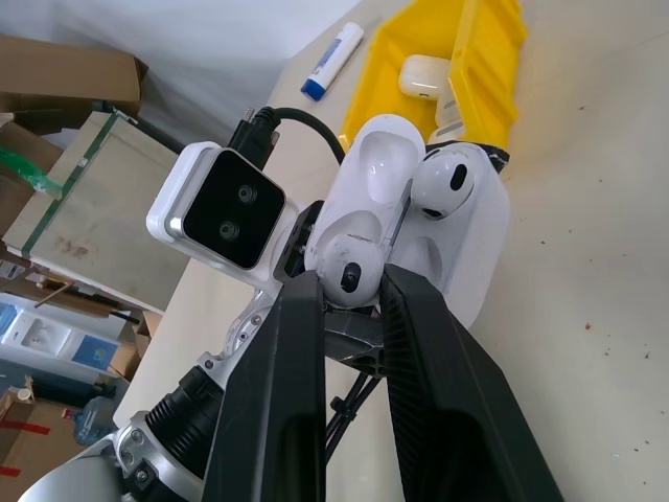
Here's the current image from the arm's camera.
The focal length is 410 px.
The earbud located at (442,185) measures 1.8 cm across.
